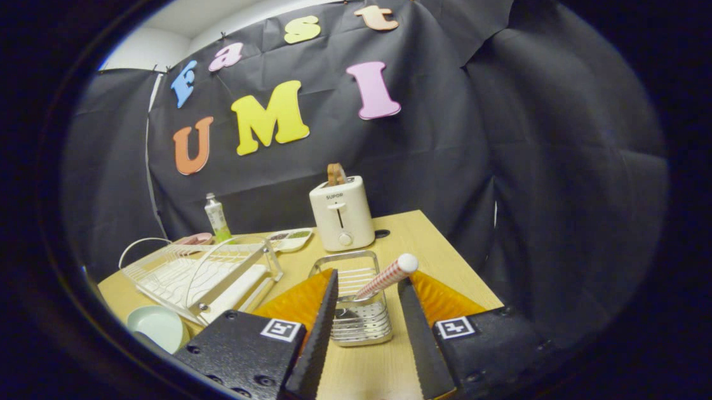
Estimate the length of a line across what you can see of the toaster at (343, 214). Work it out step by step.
Real size ≈ 12.1 cm
Opposite edges: (316, 221), (369, 209)
Apparent size = √((369 - 316)² + (221 - 209)²) = 54 px
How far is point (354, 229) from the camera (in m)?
0.43
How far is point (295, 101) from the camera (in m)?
0.71
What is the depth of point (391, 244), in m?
0.44
